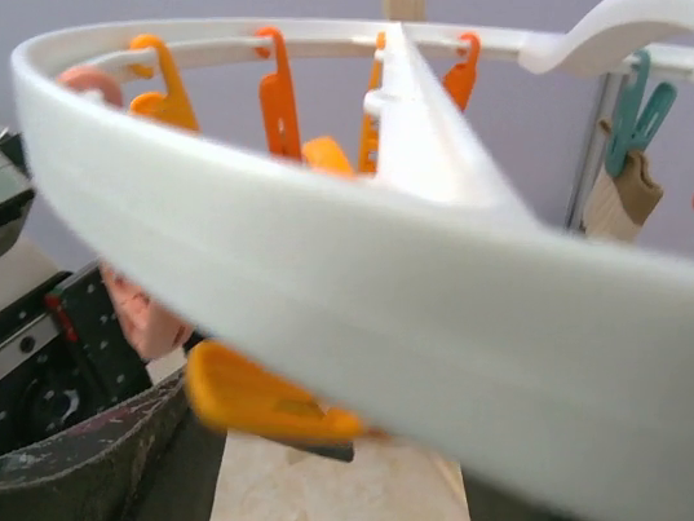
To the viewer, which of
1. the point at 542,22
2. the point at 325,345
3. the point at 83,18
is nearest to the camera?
the point at 325,345

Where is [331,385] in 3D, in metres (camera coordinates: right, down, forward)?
(-0.002, 0.014, 0.061)

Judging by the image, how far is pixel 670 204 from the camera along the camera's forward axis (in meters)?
0.658

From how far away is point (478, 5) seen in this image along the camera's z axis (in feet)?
1.993

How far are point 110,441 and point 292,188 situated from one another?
2.07 inches

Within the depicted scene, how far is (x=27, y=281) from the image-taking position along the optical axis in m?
0.197

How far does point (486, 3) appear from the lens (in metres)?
0.607

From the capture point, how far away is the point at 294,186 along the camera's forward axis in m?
0.057

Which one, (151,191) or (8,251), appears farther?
(8,251)

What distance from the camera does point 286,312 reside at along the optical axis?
0.062 metres

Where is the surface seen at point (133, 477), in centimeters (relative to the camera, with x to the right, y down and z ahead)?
(-3.1, 3.2, 8.1)

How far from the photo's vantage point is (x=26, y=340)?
0.194 meters

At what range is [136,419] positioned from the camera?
0.303ft

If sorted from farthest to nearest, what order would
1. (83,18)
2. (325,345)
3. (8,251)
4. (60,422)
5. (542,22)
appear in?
(542,22) → (83,18) → (60,422) → (8,251) → (325,345)

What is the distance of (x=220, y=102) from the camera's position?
61.4 cm

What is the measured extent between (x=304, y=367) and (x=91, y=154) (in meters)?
0.045

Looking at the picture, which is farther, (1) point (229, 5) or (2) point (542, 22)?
(2) point (542, 22)

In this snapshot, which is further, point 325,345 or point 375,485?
point 375,485

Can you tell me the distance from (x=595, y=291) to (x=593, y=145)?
0.799 metres

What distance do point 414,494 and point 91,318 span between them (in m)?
0.416

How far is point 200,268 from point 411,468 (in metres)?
0.532

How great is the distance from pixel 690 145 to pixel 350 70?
38.5 centimetres

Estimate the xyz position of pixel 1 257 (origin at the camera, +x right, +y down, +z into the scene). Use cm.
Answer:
(-11.6, -0.1, 18.9)
